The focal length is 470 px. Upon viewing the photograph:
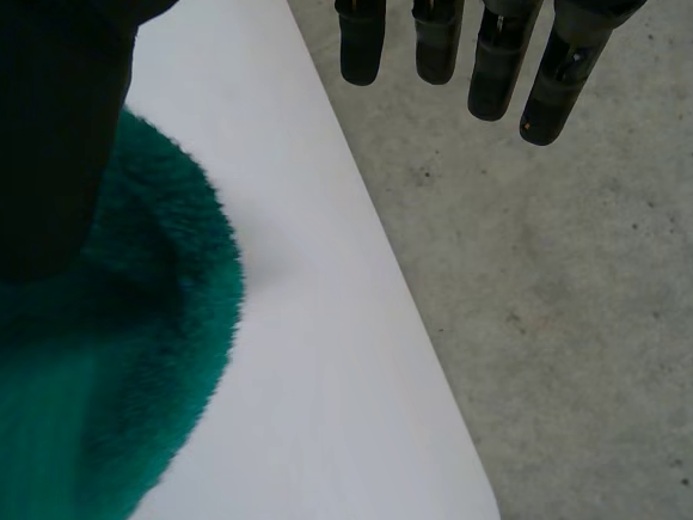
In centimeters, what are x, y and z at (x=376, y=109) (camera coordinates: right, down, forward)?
(3.8, -19.0, 59.0)

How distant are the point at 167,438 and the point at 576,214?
518 millimetres

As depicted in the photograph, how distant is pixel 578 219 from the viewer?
526 millimetres

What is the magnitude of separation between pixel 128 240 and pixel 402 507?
327 mm

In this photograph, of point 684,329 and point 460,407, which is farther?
point 460,407

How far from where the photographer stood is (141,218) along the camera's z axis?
4.56 inches

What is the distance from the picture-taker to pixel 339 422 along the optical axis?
330 mm

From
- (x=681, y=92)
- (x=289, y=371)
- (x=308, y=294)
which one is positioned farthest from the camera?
(x=681, y=92)

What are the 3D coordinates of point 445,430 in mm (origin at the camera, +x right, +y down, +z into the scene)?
(109, 189, 525)

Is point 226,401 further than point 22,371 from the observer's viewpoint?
Yes

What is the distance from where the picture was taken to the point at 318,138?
20.17 inches

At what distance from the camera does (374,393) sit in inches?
15.64

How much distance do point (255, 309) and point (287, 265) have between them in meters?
0.061

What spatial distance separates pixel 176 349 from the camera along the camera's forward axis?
0.384 feet

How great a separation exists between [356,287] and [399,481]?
0.169 metres

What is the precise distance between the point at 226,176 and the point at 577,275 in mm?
414

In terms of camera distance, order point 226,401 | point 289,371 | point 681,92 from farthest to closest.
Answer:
point 681,92 > point 289,371 > point 226,401

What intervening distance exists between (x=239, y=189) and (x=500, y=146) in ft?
1.129

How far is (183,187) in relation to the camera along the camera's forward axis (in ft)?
0.368

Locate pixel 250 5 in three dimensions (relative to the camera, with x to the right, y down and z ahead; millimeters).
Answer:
(-99, -262, 475)

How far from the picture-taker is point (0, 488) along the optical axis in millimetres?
105

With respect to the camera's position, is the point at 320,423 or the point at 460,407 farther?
the point at 460,407

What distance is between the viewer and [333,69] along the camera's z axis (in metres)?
0.603
